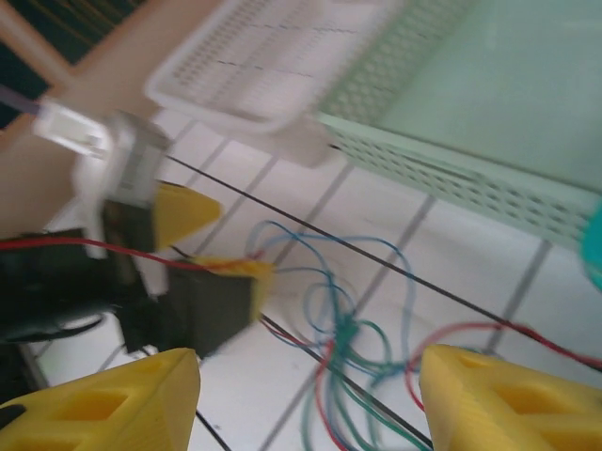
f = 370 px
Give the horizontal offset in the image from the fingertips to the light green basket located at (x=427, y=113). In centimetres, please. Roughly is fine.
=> Right 13 cm.
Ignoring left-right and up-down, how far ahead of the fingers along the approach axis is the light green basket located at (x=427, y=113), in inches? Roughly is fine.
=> 14 in.
